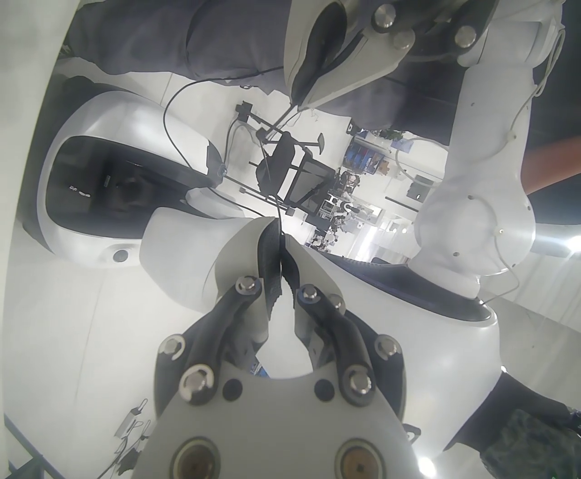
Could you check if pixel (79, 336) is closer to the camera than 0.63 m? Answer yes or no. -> no
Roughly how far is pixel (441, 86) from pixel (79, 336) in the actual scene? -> ~1.801 m
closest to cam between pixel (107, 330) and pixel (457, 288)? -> pixel (457, 288)
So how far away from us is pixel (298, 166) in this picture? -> ~2.034 m
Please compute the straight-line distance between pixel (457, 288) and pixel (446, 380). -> ~0.112 m
